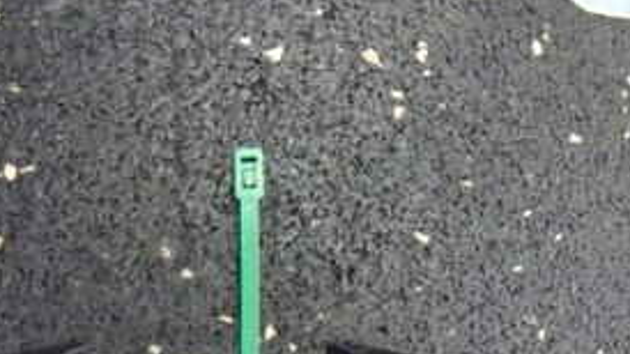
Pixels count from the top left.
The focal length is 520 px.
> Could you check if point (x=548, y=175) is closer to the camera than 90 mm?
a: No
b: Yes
a: No
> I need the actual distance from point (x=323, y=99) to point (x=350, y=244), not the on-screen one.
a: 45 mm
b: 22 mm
a: 45 mm
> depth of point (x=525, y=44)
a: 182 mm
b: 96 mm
a: 182 mm
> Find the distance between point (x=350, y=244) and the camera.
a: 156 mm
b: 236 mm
a: 156 mm
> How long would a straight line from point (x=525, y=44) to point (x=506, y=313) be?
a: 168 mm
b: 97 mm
b: 97 mm
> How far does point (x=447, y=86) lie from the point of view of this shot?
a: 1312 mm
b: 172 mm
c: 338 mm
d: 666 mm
b: 172 mm
